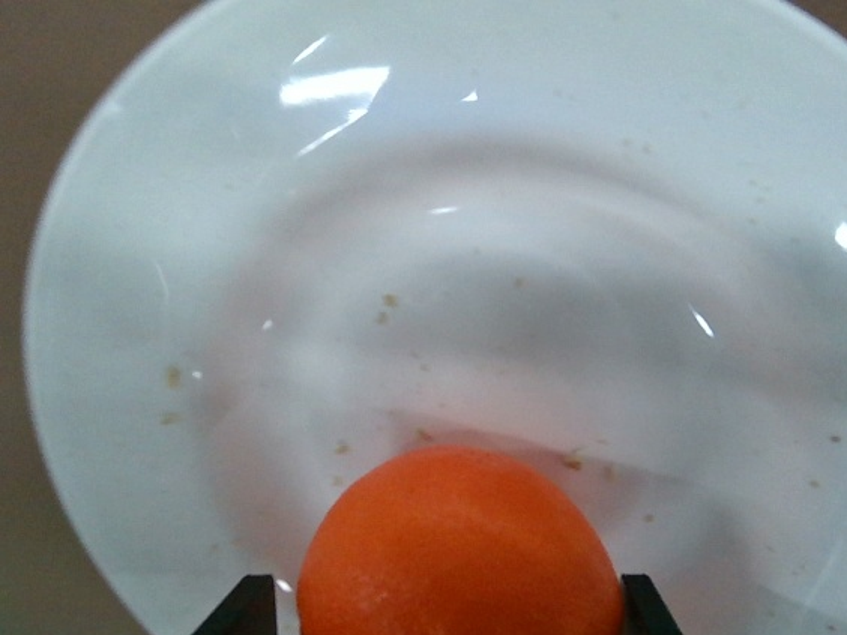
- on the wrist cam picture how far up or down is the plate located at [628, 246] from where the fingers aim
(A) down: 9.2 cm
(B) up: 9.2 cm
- B
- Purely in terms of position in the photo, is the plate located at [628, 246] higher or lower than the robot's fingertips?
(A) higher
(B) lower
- A
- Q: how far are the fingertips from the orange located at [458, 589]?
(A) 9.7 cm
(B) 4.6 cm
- B
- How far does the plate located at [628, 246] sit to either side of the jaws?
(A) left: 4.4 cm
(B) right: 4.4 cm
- B
